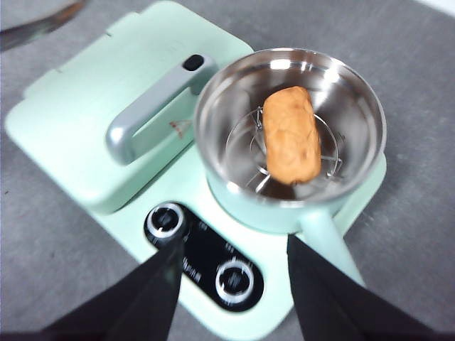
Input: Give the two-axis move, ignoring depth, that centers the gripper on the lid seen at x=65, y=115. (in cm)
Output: Left: 17.4 cm and up: 0.4 cm.
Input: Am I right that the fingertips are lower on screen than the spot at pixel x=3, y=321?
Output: No.
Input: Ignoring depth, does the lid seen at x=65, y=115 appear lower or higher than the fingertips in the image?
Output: Higher.
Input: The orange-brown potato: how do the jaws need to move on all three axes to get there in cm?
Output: Right: 4.7 cm, up: 0.4 cm and forward: 15.0 cm.
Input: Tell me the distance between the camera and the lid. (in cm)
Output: About 33.4 cm.
